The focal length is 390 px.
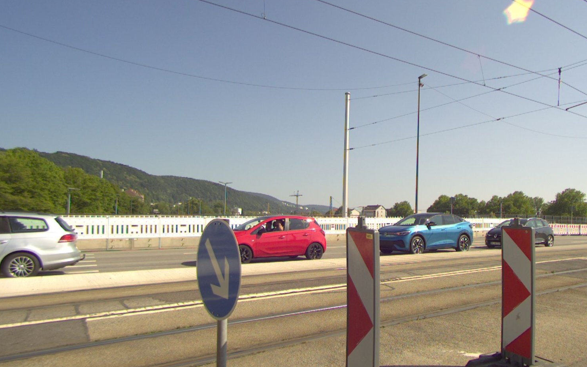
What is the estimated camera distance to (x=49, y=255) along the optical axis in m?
8.97

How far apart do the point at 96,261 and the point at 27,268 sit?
10.2 ft

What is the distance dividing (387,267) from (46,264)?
779 cm

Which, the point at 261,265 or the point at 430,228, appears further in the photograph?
the point at 430,228

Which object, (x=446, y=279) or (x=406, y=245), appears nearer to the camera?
(x=446, y=279)

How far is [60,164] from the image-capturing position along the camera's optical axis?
67.6 m

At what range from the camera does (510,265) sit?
123 inches

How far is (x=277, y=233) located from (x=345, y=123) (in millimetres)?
16853

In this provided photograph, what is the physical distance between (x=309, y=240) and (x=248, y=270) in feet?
13.6

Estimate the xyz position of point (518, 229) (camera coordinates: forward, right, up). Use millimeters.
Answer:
(3069, 1848, -361)

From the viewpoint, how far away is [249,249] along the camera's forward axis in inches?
452

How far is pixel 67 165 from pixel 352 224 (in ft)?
202

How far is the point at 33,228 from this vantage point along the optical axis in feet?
29.8

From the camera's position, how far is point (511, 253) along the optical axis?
310 centimetres

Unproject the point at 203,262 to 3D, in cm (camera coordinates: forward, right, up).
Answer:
(1133, -259, -221)

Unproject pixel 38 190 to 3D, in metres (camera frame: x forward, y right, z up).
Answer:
(48.78, -30.54, -0.85)

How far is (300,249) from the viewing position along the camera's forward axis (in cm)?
1240

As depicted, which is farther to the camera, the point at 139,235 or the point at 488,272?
the point at 139,235

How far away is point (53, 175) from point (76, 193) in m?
15.5

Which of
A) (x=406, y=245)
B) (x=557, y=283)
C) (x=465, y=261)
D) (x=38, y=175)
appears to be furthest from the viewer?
(x=38, y=175)

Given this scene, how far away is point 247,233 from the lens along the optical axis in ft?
38.1

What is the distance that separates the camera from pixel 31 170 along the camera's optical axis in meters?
51.7

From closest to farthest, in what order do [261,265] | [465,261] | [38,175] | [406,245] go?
[261,265] → [465,261] → [406,245] → [38,175]
